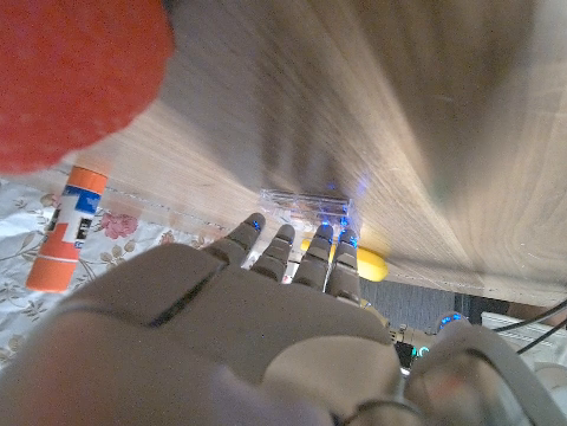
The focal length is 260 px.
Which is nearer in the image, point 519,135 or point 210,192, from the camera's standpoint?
point 519,135

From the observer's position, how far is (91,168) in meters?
0.268

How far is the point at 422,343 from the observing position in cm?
30.7

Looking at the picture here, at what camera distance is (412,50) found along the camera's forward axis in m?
0.062

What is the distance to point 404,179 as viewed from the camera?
0.124 metres

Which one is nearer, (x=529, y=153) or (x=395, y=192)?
(x=529, y=153)

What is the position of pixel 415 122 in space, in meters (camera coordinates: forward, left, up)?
(0.085, -0.045, 0.029)

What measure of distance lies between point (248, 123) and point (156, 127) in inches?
2.22

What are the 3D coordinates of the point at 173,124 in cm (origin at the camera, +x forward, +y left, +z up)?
(13.8, 5.1, 3.9)

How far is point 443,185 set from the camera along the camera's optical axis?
0.391 feet

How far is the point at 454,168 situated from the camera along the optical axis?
103 mm

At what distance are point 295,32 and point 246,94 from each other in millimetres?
34

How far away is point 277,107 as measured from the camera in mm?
100

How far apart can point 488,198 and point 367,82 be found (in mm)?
95

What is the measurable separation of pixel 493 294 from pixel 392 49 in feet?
2.128

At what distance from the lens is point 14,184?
497mm

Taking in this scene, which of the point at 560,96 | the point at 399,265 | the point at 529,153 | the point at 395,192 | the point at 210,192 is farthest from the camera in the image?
the point at 399,265

